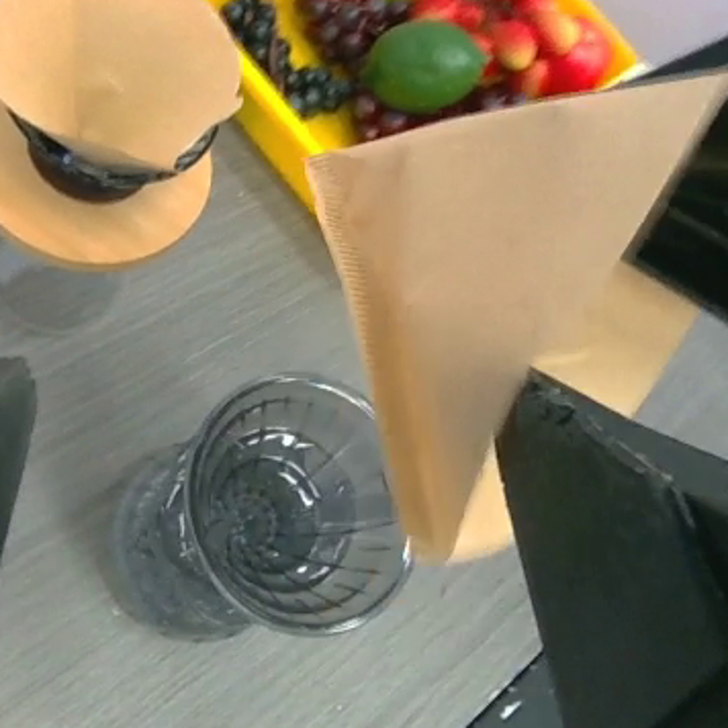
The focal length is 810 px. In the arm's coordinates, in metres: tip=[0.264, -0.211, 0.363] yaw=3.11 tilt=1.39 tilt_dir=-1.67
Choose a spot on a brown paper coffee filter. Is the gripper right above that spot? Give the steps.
Brown paper coffee filter: at (109, 56)
Spot straight below the gripper: (30, 598)
Gap right in the picture ≈ -0.017 m (as if seen from straight overhead; perspective puts the point's pixel right of the landing spot)
Gap up in the picture ≈ 0.211 m
Picture right, in the arm's axes = (cos(yaw), sin(yaw)) = (cos(3.11), sin(3.11)) = (-1.000, 0.032)
Picture up, in the arm's axes = (-sin(yaw), cos(yaw)) = (-0.032, -1.000)
Move = gap right × picture right + gap up × picture up = -0.017 × (-1.000, 0.032) + 0.211 × (-0.032, -1.000) = (0.010, -0.212) m
Target = tip + move = (0.264, -0.211) + (0.010, -0.212) = (0.274, -0.423) m
Distance to move = √(0.010² + (-0.212)²) = 0.212 m
Lined up (within 0.02 m)? 0.212 ≥ 0.02, so no
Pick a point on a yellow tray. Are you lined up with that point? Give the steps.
Yellow tray: at (287, 140)
Spot straight below the gripper: (30, 598)
Gap right in the picture ≈ 0.127 m
Gap up in the picture ≈ 0.299 m
Picture right, in the arm's axes = (cos(yaw), sin(yaw)) = (cos(3.11), sin(3.11)) = (-1.000, 0.032)
Picture up, in the arm's axes = (-sin(yaw), cos(yaw)) = (-0.032, -1.000)
Move = gap right × picture right + gap up × picture up = 0.127 × (-1.000, 0.032) + 0.299 × (-0.032, -1.000) = (-0.137, -0.295) m
Target = tip + move = (0.264, -0.211) + (-0.137, -0.295) = (0.127, -0.506) m
Distance to move = √((-0.137)² + (-0.295)²) = 0.325 m
Lined up (within 0.02 m)? 0.325 ≥ 0.02, so no
